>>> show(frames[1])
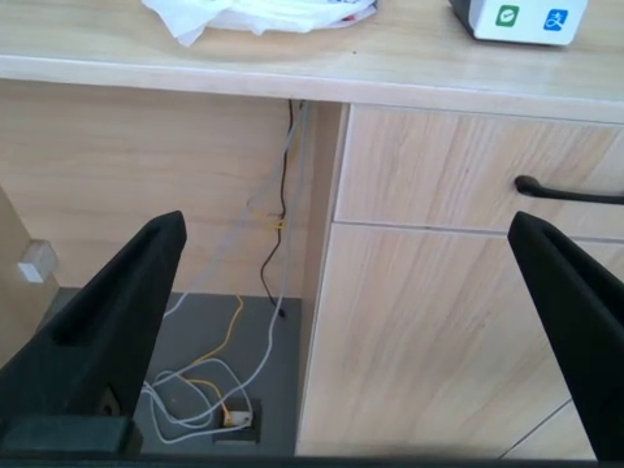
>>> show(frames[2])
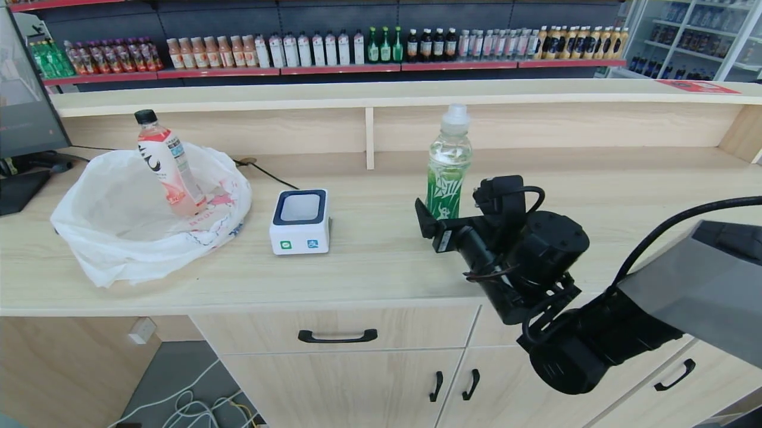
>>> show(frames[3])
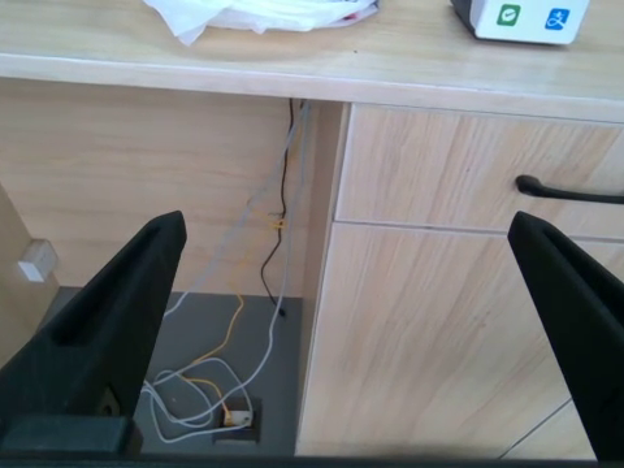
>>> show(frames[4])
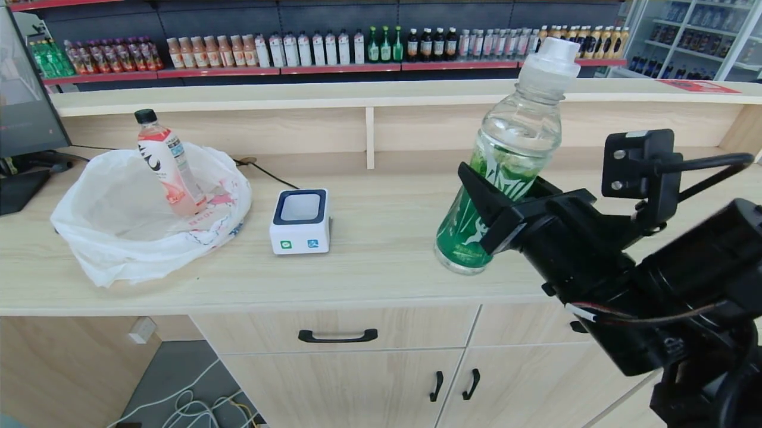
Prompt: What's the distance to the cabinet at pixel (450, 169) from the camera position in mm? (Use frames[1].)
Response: ~379 mm

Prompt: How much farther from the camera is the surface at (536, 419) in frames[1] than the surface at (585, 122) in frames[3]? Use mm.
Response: 443 mm

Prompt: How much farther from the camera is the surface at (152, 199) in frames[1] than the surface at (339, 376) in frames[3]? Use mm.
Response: 383 mm

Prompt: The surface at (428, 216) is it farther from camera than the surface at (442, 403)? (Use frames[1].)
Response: No

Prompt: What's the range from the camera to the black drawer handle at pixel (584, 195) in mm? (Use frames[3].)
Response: ~380 mm

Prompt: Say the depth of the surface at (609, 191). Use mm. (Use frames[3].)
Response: ~398 mm

